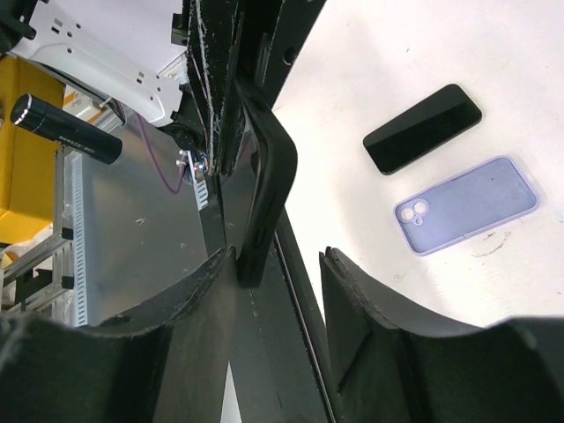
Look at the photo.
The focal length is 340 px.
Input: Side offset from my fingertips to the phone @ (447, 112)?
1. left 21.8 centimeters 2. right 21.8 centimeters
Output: 2. right 21.8 centimeters
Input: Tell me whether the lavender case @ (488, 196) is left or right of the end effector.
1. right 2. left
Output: 1. right
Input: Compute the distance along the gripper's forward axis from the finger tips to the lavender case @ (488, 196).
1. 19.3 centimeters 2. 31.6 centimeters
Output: 1. 19.3 centimeters
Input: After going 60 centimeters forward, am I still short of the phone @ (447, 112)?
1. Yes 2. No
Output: 2. No
